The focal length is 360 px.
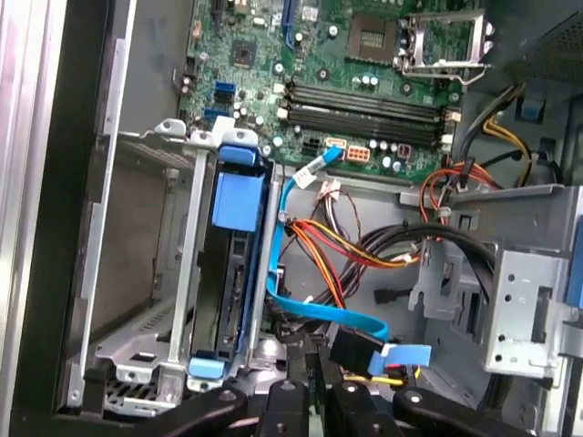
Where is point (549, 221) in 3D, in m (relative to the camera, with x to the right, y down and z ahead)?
(0.141, -0.001, 0.194)

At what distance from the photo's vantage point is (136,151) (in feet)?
0.775

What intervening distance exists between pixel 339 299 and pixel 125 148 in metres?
0.178

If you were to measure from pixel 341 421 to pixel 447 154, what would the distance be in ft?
0.905

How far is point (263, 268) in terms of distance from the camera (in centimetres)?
19.0

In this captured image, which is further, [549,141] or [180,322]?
[549,141]

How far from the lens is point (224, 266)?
0.599 feet

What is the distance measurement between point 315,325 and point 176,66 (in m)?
0.239

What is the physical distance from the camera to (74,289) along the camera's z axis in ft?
0.535

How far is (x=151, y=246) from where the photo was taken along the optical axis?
30.7 centimetres

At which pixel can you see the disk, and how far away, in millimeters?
[231, 273], 183 millimeters

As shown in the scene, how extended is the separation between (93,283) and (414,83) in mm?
298

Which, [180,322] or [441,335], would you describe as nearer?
[180,322]

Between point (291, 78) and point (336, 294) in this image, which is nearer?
point (336, 294)

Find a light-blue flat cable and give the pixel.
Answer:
(315,313)

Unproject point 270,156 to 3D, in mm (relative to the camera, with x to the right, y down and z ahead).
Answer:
(-19, -59, 319)

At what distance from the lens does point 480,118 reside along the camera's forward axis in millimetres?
318

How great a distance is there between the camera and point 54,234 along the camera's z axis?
0.160 meters

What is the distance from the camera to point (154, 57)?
258 millimetres
